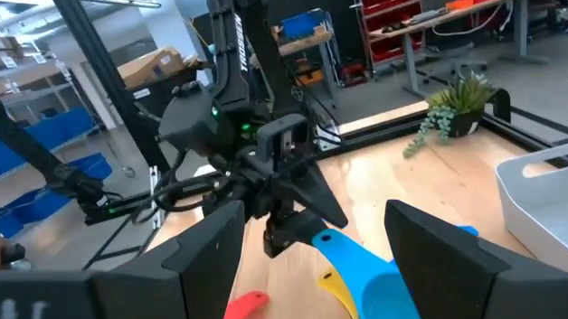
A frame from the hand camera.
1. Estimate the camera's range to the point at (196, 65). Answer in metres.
4.429 metres
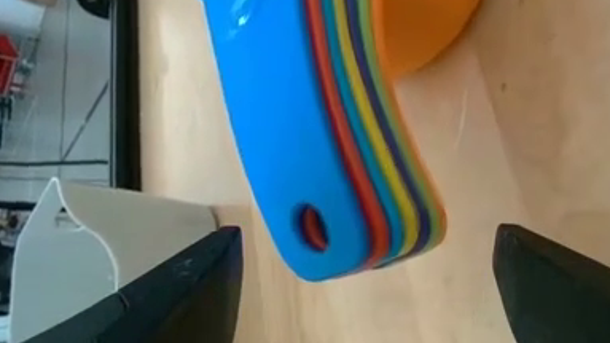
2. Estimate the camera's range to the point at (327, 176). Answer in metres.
0.105 metres
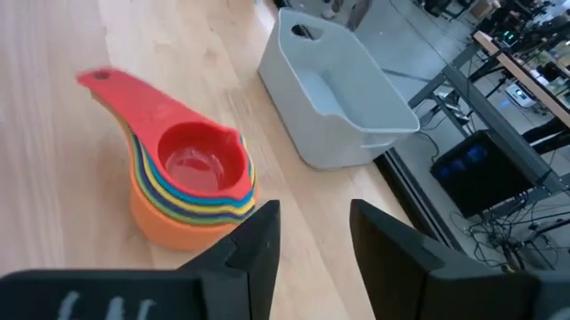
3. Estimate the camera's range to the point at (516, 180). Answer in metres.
1.803 metres
